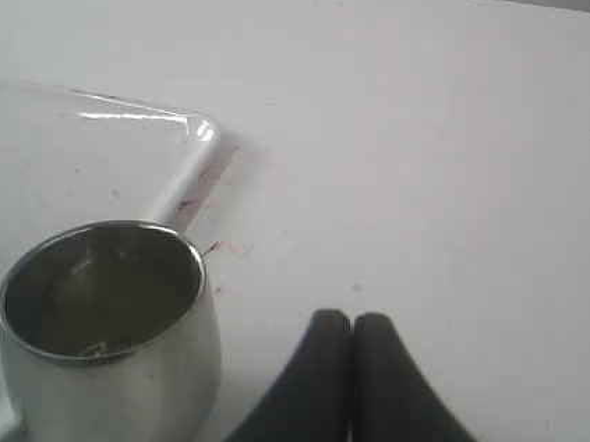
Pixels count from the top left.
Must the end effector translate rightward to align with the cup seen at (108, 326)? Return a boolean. False
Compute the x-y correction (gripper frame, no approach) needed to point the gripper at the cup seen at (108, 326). Left by 10.0 cm; down by 9.0 cm.
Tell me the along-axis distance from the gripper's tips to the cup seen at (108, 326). About 14.9 cm.
